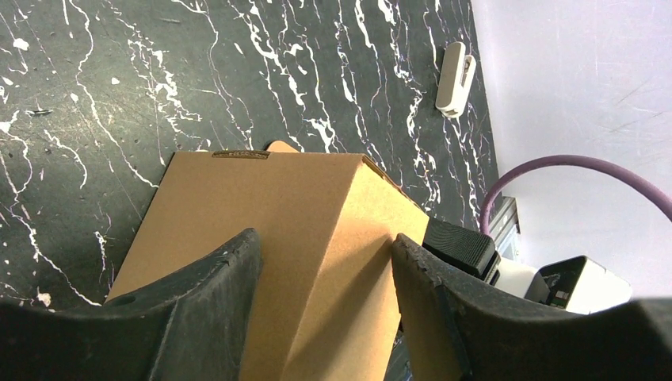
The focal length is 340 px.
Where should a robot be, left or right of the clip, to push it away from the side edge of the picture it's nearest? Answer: right
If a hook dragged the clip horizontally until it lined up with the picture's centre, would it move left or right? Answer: left
